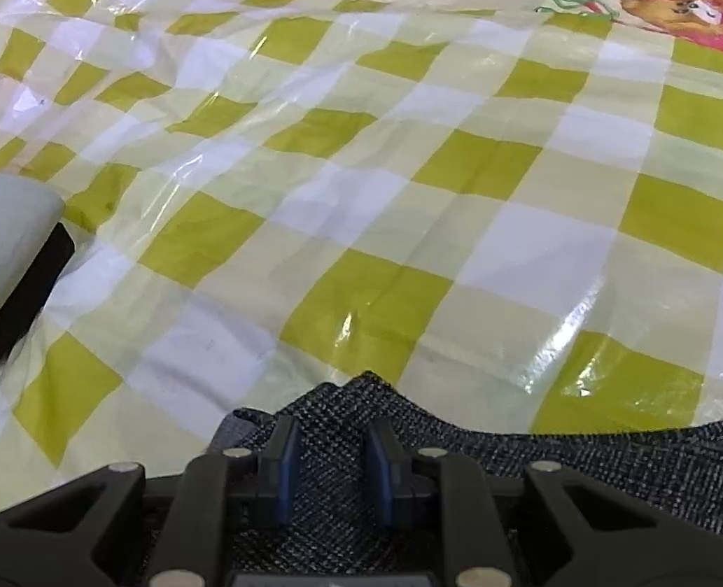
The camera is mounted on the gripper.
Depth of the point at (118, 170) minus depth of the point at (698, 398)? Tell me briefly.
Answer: That's about 0.172 m.
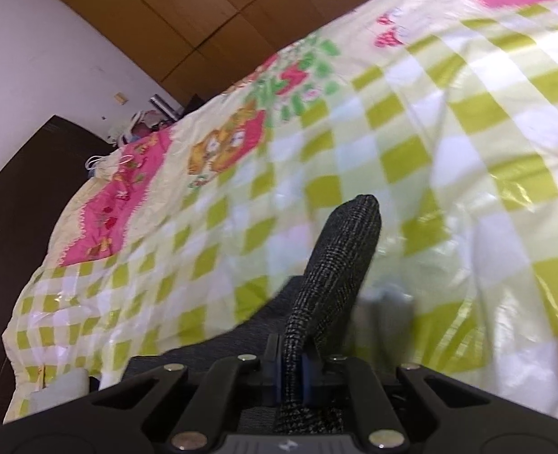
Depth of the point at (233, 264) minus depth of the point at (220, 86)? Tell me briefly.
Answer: That's about -1.817 m.
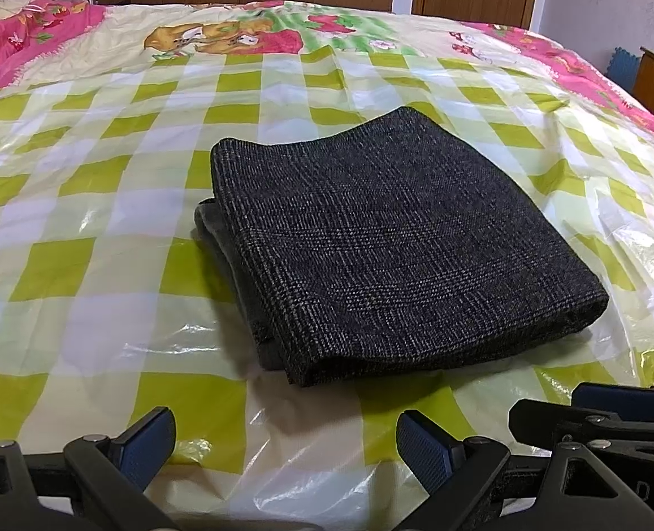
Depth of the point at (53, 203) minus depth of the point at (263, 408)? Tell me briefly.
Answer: That's about 0.104 m.
